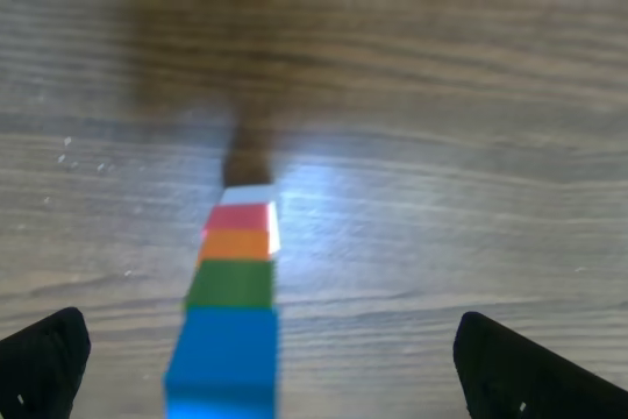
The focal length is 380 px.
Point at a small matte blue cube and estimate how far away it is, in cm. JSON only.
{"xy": [221, 374], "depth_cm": 9.8}
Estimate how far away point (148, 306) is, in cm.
23.6
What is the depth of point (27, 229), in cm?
21.7
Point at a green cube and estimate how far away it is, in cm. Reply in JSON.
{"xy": [232, 284], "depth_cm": 12.5}
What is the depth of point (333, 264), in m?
0.221
